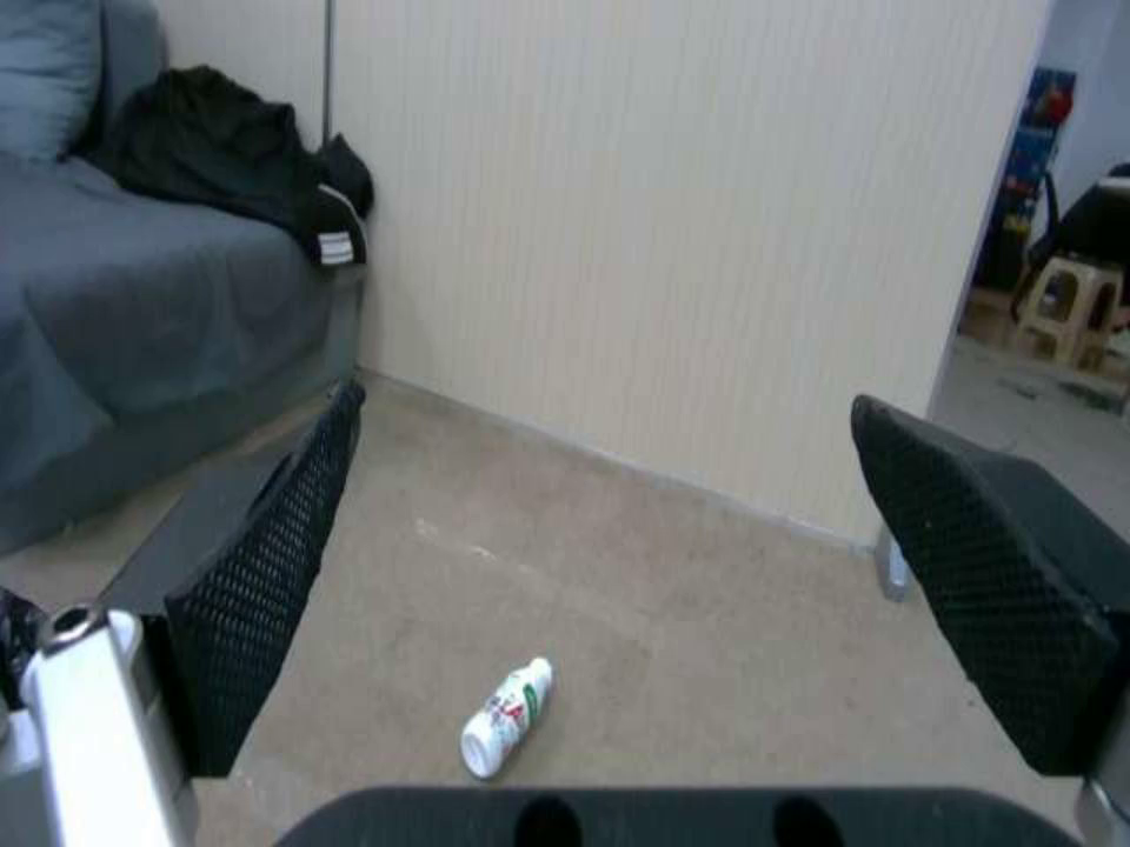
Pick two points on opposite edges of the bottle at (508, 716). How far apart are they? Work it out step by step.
Physical size: about 5.6 cm
Opposite edges: (487, 700), (529, 732)
Size in the image = sqrt((529 - 487)^2 + (732 - 700)^2) = 53 px
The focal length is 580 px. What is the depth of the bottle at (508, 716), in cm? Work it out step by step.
Distance = focal length * physical size / size in the image = 580 * 5.6 / 53 = 61.3 cm
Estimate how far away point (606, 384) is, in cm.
125.1
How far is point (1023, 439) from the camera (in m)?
2.004
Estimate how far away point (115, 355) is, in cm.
75.8
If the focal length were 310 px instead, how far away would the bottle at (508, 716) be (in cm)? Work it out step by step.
Distance = focal length * physical size / size in the image = 310 * 5.6 / 53 = 32.8 cm
